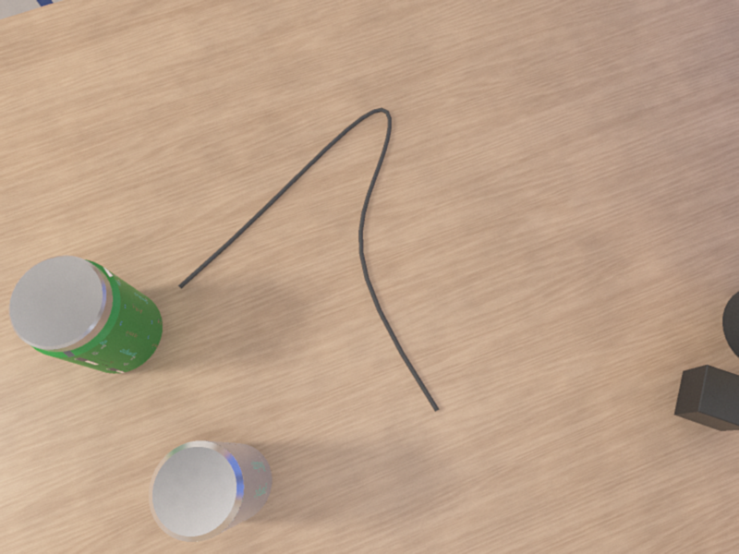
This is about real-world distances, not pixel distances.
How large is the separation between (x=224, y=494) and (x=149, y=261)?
0.27m

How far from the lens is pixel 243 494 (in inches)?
15.65

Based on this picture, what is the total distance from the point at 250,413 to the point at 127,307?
0.15 metres

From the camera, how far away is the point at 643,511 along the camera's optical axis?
1.642ft

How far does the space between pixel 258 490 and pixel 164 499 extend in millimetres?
77

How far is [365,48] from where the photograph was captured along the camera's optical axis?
64.4cm

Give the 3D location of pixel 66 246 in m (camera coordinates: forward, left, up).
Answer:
(0.578, 0.306, 0.031)

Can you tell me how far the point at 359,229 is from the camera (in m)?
0.58

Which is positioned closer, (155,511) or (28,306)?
(155,511)

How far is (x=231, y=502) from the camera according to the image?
15.42 inches

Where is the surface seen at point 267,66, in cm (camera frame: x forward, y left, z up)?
(63.9, 11.3, 23.5)

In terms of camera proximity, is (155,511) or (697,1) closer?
(155,511)

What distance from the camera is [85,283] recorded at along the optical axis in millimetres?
440

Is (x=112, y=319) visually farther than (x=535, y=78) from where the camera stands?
No

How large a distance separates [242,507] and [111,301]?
0.19 m

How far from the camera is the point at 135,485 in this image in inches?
20.12

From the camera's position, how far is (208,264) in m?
0.57
